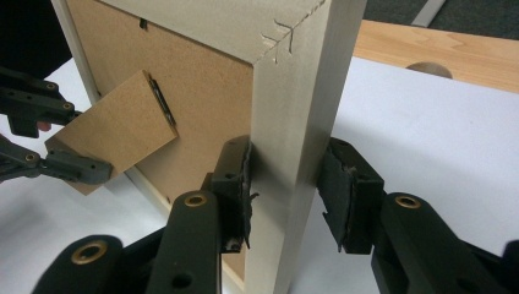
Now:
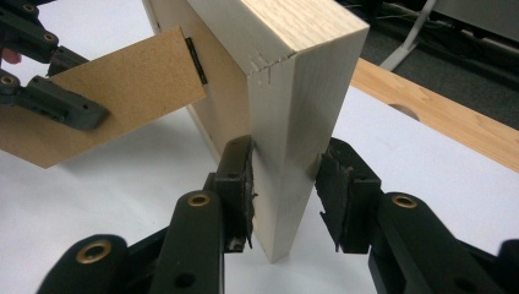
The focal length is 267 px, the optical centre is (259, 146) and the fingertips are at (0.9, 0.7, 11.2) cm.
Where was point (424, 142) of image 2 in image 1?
[456, 102]
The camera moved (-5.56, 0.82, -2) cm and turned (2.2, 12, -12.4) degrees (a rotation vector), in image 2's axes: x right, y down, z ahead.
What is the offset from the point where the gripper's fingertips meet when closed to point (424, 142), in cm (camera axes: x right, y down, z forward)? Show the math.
Same point in image 1: (456, 102)
Lens distortion: small
Without the rotation = (456, 102) rotated by (-2.2, -12, 12.4) degrees = (383, 149)
Disparity in x = 383 − 424 = -41 px
Pixels from centre = 383 − 259 = 124 px
Depth = (focal length × move right − pixels from centre × move ahead) ÷ disparity = (267 × (-5.56) − 124 × (-2)) ÷ (-41) = (-1484.52 − (-248)) ÷ (-41) = -1236.52 ÷ (-41) = 30.2 cm
Right of the camera ≈ 18.8 cm
Down from the camera ≈ -0.4 cm
Offset = (right, down, depth) − fingertips = (18.8, -0.4, 30.2) − (0.9, 0.7, 11.2) = (17.9, -1.1, 19.0) cm
Would the fingertips close on that exact spot? no
